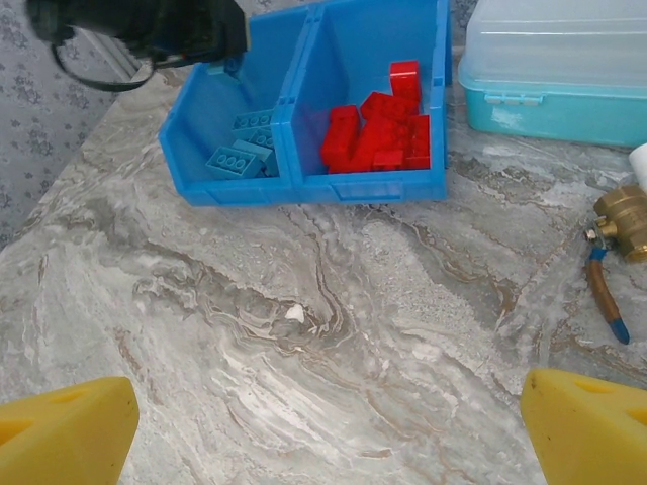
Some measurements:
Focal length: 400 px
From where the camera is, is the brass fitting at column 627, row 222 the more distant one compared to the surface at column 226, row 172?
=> No.
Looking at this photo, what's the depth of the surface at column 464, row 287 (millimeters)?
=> 362
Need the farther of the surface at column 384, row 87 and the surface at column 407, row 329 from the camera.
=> surface at column 384, row 87
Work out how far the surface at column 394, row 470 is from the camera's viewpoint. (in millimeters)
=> 306
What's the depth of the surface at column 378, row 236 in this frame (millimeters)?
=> 417
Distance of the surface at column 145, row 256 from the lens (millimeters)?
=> 509
